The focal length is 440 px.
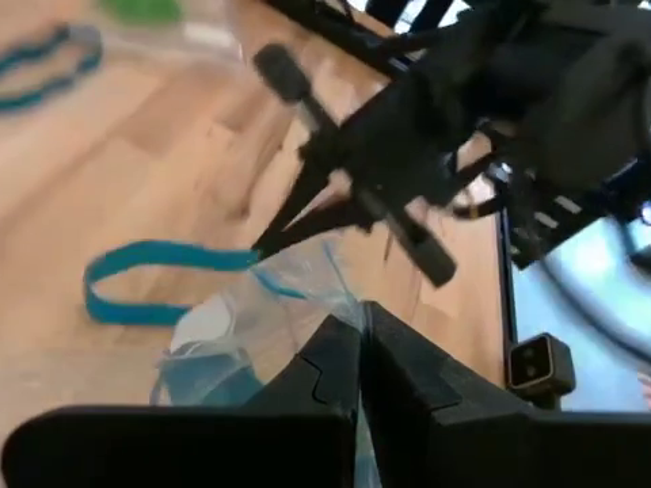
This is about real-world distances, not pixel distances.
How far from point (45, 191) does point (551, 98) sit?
326 mm

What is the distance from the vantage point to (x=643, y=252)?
213.0 cm

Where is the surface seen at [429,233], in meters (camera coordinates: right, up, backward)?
(0.065, 0.006, -0.279)

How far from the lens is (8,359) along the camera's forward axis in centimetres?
23.9

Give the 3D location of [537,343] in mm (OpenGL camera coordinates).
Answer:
(186, -88, -392)

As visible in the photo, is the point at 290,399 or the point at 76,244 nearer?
the point at 290,399

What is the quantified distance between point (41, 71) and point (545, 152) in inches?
15.93

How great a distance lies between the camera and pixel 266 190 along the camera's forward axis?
0.413 metres

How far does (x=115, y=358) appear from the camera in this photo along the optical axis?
0.872 ft

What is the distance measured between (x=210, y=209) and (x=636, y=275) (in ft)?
7.550

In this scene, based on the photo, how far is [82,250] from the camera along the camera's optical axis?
0.971ft

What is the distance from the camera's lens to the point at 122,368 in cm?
26.4

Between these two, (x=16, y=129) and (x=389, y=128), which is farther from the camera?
(x=16, y=129)

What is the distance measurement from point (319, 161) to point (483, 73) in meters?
0.103

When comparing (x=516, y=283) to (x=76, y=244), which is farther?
(x=516, y=283)

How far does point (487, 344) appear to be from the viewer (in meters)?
0.425

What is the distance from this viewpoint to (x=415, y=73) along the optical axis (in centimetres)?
26.8
